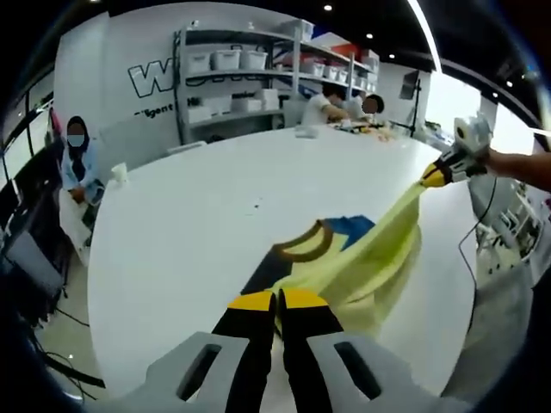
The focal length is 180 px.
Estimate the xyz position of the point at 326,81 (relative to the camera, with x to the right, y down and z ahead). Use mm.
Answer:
(819, -2147, 2536)

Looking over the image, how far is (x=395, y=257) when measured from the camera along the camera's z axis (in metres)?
0.266

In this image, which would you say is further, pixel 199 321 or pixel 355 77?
pixel 355 77

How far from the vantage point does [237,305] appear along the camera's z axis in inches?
3.33

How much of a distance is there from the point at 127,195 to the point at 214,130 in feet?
6.789

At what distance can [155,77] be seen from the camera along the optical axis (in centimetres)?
143.0

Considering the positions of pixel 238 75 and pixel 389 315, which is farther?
pixel 238 75

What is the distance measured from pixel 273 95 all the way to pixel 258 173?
2057mm

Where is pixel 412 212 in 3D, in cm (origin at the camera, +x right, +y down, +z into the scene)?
(23.7, 1.2, 26.1)

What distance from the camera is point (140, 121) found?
81.9 cm

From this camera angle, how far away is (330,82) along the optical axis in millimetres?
2620

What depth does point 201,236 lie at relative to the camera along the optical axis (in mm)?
361

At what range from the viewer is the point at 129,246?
0.314 metres

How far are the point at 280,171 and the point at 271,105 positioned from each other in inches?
78.58

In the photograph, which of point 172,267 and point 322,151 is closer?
point 172,267

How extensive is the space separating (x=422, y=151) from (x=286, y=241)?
4.590ft

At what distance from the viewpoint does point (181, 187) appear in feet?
1.705

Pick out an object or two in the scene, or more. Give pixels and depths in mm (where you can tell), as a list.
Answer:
- round white table (189, 214): 416 mm
- folded blue-and-grey garment (301, 252): 335 mm
- pale yellow cloth sheet (366, 261)
